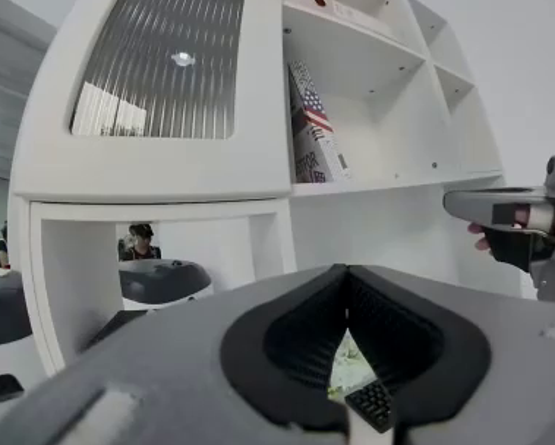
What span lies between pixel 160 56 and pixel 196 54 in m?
0.044

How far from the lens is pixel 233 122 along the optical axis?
0.231m

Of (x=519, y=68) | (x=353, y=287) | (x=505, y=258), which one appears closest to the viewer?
(x=353, y=287)

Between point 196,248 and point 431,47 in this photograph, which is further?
point 196,248

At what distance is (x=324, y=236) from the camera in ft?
2.352

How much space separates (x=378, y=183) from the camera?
29.5 centimetres

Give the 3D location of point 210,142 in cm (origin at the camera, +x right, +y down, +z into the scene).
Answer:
(-7.2, -7.8, 22.1)

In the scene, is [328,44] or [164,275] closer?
[328,44]

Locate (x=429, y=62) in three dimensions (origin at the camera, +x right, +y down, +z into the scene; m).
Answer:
(0.362, -0.386, 0.358)

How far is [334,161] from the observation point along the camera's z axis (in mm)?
354

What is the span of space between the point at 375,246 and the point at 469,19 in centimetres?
102.2

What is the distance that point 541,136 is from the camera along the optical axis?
33.8 centimetres

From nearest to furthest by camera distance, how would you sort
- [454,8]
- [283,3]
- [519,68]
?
[283,3] < [519,68] < [454,8]

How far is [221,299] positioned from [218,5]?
35.3cm

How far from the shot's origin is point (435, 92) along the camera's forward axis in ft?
1.189

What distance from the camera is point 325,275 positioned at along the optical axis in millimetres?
105

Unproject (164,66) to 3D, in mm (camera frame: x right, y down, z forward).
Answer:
(-142, -166, 214)

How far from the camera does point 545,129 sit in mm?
320

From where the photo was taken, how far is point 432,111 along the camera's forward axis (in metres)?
0.385

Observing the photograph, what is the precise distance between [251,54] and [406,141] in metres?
0.455

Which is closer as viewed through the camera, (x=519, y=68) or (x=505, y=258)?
(x=505, y=258)

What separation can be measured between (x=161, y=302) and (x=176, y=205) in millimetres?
797

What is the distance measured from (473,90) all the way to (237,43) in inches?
29.31
